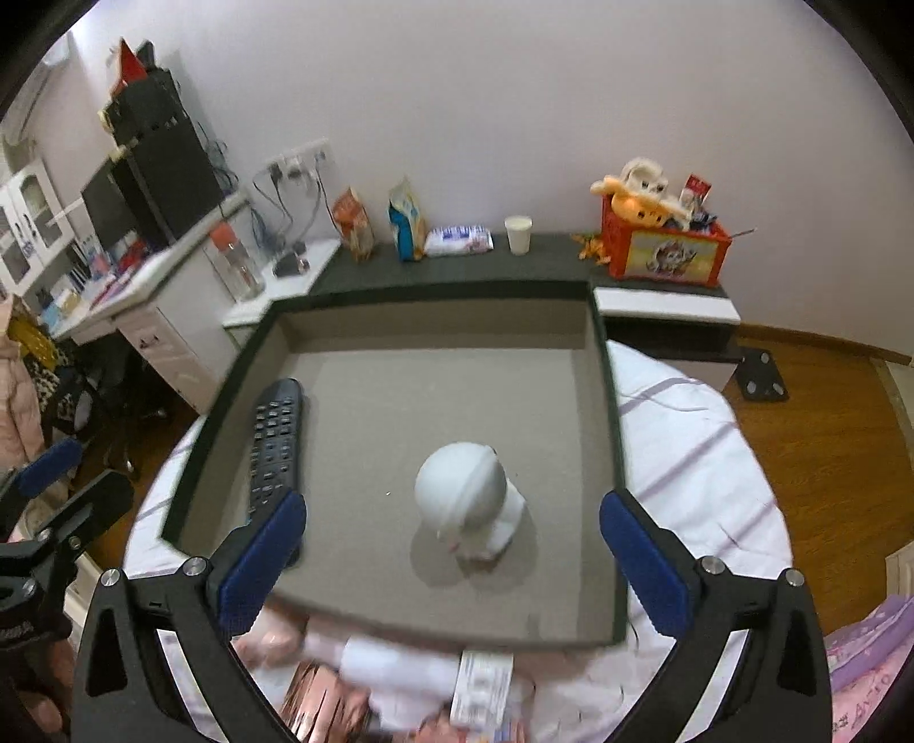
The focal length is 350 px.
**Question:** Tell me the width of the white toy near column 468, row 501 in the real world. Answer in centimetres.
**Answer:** 4.3cm, roughly.

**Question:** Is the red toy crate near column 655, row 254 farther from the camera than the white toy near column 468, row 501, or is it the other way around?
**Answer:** The red toy crate is farther.

